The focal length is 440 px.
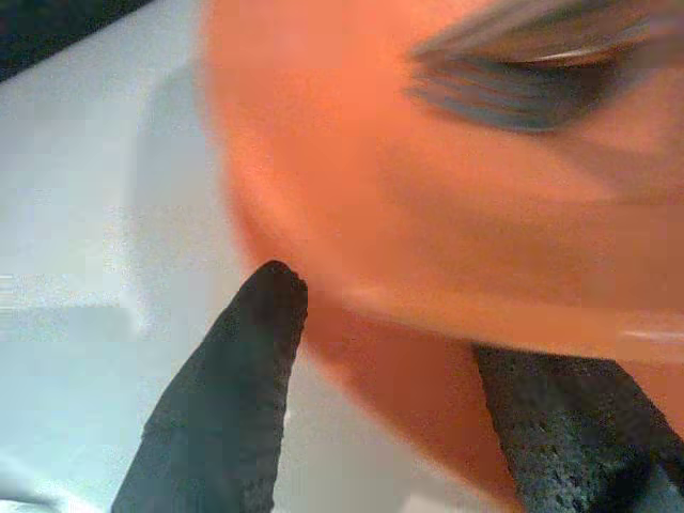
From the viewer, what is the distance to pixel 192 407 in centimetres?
6.2

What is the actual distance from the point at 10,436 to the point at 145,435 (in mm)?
122

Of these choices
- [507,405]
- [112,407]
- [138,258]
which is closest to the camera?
[507,405]

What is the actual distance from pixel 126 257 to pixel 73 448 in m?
0.07

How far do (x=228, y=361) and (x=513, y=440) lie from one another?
0.05 metres

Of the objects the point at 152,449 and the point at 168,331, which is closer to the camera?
the point at 152,449

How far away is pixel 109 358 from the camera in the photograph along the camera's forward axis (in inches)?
5.66

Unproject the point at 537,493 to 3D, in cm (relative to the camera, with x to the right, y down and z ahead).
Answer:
(3.0, 3.6, 6.7)

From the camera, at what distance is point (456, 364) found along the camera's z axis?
0.275 ft

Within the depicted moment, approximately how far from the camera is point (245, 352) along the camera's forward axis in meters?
0.07

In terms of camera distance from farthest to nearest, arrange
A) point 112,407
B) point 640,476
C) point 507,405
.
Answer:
1. point 112,407
2. point 507,405
3. point 640,476

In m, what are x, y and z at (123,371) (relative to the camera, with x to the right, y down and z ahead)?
(-0.072, 0.036, 0.140)

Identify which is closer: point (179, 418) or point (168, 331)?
point (179, 418)

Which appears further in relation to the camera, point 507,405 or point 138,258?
point 138,258

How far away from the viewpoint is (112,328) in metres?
0.15

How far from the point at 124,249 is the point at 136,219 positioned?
0.01 meters

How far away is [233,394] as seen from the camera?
0.213ft

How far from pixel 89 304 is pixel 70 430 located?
4.4 cm

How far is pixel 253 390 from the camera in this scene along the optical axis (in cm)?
6.8

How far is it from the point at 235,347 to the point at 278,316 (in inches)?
0.47

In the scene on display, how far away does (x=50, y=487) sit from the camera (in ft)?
0.42

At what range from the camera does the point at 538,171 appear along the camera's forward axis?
109 mm

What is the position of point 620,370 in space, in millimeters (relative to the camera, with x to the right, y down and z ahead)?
(41, 16, 64)
